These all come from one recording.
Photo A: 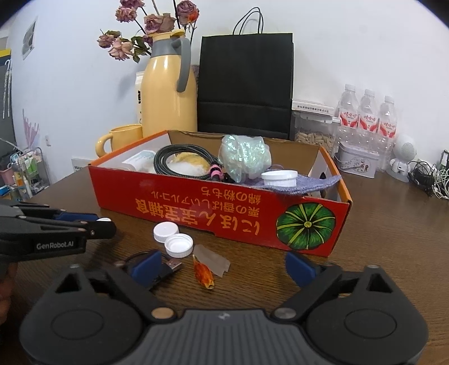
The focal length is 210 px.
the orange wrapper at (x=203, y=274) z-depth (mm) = 175
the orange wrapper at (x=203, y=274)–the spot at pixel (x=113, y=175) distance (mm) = 164
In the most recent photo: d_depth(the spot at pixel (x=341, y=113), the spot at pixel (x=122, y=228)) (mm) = 220
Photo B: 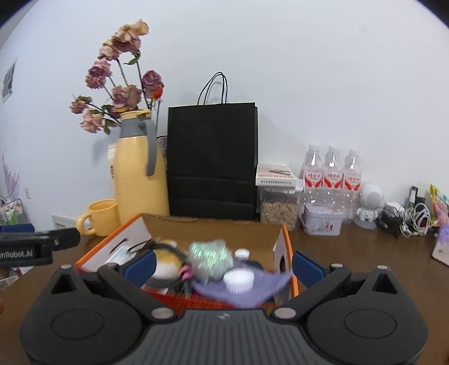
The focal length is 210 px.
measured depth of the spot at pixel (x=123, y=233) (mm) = 390
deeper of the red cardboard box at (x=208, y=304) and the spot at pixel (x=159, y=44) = spot at pixel (x=159, y=44)
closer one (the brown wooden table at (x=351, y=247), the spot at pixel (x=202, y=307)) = spot at pixel (x=202, y=307)
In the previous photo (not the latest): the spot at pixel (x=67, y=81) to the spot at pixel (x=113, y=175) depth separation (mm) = 548
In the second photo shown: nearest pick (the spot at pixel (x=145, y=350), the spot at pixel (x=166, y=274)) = spot at pixel (x=145, y=350)
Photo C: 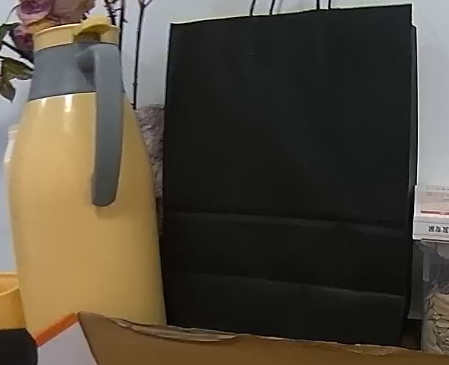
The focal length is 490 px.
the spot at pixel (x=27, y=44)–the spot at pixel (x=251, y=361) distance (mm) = 376
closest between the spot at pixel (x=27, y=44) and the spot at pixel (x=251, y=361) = spot at pixel (x=251, y=361)
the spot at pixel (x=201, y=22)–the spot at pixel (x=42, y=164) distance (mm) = 218
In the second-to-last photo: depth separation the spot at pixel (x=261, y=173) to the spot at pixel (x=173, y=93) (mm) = 106
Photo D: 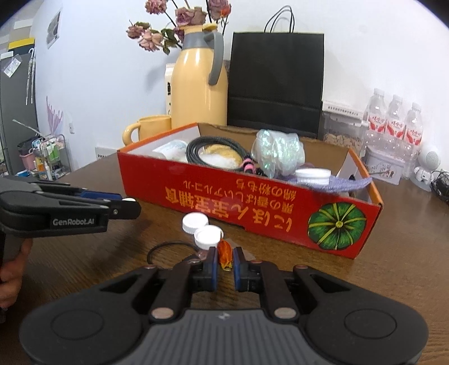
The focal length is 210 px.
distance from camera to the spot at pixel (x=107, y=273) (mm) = 168
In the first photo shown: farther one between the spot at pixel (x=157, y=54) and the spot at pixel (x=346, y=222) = spot at pixel (x=157, y=54)
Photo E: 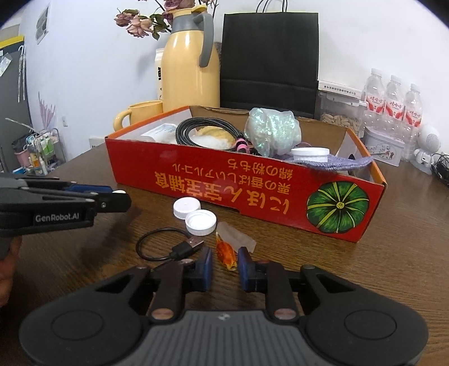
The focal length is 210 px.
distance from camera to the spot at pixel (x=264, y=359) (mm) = 39
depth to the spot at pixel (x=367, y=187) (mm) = 147
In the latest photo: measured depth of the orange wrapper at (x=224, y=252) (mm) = 165
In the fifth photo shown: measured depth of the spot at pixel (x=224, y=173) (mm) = 196
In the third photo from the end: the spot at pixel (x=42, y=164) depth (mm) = 391
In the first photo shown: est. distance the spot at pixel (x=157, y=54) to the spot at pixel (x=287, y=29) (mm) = 375
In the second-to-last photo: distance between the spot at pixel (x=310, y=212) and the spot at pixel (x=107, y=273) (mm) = 203
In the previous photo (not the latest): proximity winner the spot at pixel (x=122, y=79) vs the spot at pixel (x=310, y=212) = spot at pixel (x=310, y=212)
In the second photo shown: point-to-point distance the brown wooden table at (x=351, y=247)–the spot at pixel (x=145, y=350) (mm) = 526
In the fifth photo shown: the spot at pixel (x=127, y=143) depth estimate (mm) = 222
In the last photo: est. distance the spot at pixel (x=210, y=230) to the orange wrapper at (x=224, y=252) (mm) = 34
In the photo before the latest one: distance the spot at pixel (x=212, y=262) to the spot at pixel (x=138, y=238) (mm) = 140
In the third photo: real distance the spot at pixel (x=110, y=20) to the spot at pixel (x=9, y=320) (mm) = 286
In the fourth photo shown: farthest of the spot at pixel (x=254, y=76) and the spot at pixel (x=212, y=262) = spot at pixel (x=254, y=76)
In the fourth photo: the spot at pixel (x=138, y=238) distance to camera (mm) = 215
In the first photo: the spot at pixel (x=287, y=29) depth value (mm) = 430
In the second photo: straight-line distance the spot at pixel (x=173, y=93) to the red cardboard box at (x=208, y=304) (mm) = 634
